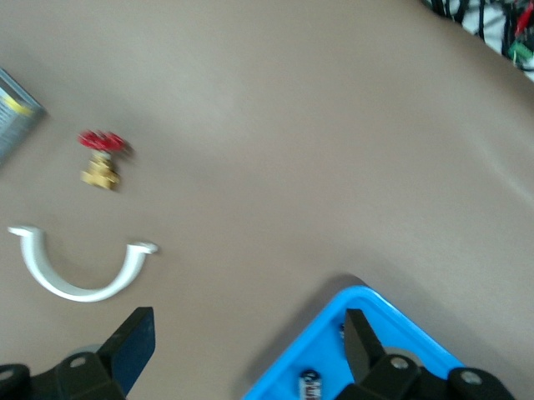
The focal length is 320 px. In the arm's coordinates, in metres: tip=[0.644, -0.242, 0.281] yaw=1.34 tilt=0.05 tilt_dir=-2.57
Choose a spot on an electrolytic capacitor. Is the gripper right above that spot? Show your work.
Electrolytic capacitor: pixel (310, 385)
Going straight down, the gripper lands at: (270, 237)
Offset right in the picture ~ 0.051 m
Offset up in the picture ~ -0.196 m
Picture right, in the arm's axes = (cos(yaw), sin(yaw)) = (cos(1.34), sin(1.34)) = (0.229, 0.973)
Picture up, in the arm's axes = (-sin(yaw), cos(yaw)) = (-0.973, 0.229)
Move = offset right * picture right + offset up * picture up = 0.051 * (0.229, 0.973) + (-0.196) * (-0.973, 0.229) = (0.202, 0.005) m
Goal = tip + move = (0.644, -0.242) + (0.202, 0.005) = (0.846, -0.237) m
Length of the move = sqrt(0.202**2 + 0.005**2) = 0.202 m
Lined up (within 0.02 m)? 0.202 >= 0.02, so no
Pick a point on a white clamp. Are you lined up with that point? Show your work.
White clamp: pixel (32, 237)
Going straight down, the gripper lands at: (270, 237)
Offset right in the picture ~ -0.335 m
Offset up in the picture ~ 0.005 m
Picture right, in the arm's axes = (cos(yaw), sin(yaw)) = (cos(1.34), sin(1.34)) = (0.229, 0.973)
Picture up, in the arm's axes = (-sin(yaw), cos(yaw)) = (-0.973, 0.229)
Move = offset right * picture right + offset up * picture up = -0.335 * (0.229, 0.973) + 0.005 * (-0.973, 0.229) = (-0.082, -0.325) m
Goal = tip + move = (0.644, -0.242) + (-0.082, -0.325) = (0.562, -0.567) m
Length of the move = sqrt((-0.082)**2 + (-0.325)**2) = 0.335 m
Lined up (within 0.02 m)? 0.335 >= 0.02, so no
